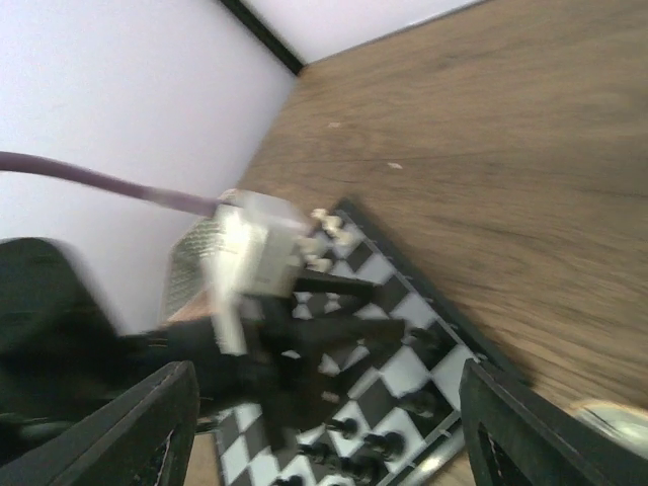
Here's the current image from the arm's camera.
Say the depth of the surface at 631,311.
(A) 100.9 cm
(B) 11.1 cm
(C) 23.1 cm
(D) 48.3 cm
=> (C) 23.1 cm
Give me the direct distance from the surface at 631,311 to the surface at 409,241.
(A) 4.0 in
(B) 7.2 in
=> (B) 7.2 in
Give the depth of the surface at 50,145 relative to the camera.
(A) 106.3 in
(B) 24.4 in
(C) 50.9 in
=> (B) 24.4 in
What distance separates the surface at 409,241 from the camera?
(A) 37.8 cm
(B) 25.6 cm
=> (A) 37.8 cm
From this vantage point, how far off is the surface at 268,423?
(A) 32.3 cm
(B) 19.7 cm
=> (B) 19.7 cm
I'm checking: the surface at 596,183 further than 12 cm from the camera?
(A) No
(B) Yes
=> (B) Yes
